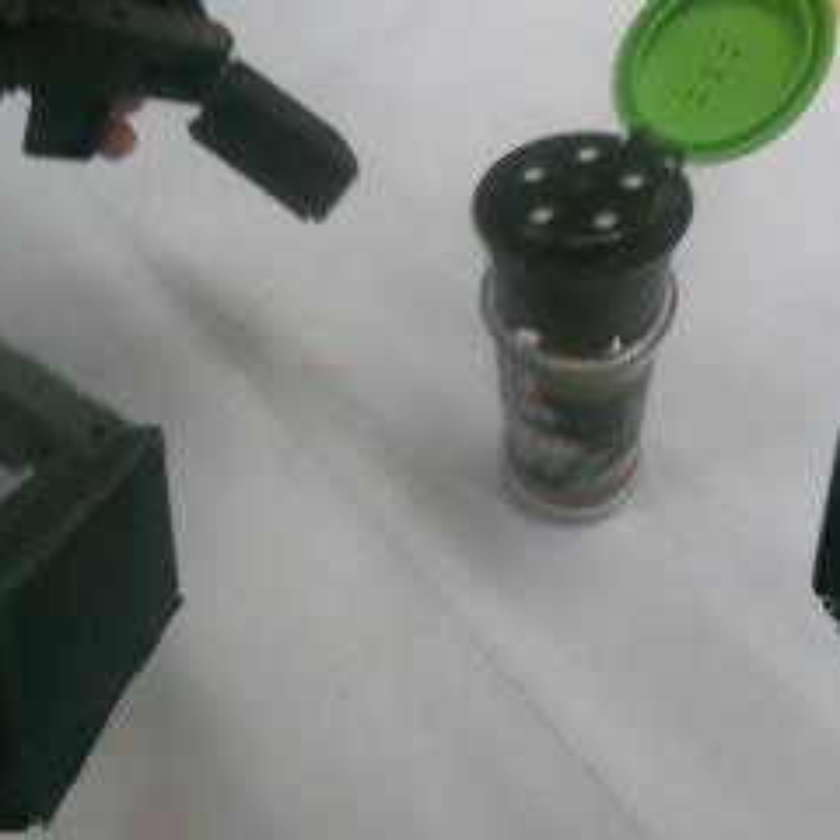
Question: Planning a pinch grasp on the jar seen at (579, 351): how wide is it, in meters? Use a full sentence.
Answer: The physical width of the jar seen at (579, 351) comes out to 0.037 m.

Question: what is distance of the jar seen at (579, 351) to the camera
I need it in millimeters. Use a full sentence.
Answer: The estimated depth of the jar seen at (579, 351) from the camera is 154 mm.

